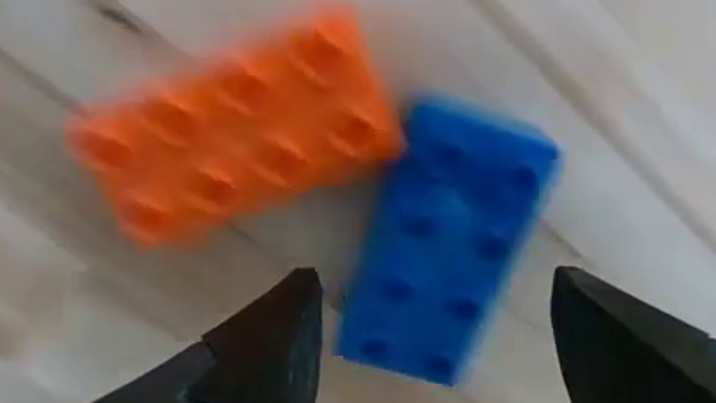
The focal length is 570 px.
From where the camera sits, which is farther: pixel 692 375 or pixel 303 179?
pixel 303 179

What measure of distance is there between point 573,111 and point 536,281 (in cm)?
4.7

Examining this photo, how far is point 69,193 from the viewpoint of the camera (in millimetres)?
144

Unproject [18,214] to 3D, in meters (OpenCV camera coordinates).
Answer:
(-0.086, 0.003, 0.146)

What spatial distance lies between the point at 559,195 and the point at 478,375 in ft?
0.193

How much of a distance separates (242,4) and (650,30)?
0.092 meters

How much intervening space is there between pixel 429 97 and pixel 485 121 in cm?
1.8

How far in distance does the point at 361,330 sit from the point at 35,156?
0.294 ft

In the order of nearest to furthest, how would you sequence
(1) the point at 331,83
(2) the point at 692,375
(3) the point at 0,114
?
(2) the point at 692,375, (1) the point at 331,83, (3) the point at 0,114

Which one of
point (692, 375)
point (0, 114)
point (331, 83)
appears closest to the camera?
point (692, 375)

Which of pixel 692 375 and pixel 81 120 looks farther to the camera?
pixel 81 120

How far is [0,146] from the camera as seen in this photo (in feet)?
0.456

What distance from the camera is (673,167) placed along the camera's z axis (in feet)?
0.455

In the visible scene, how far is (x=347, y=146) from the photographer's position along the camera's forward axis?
11.9cm

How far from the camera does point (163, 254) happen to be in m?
0.150

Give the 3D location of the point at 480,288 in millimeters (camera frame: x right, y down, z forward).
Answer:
(28, 20, 128)

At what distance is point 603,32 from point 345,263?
8.4 centimetres

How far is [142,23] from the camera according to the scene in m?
0.128

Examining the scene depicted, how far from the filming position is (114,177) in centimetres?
12.1

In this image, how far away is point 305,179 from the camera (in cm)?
12.2

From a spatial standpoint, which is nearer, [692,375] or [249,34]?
[692,375]

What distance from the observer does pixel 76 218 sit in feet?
0.480

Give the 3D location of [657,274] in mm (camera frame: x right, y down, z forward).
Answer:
(81, 20, 150)
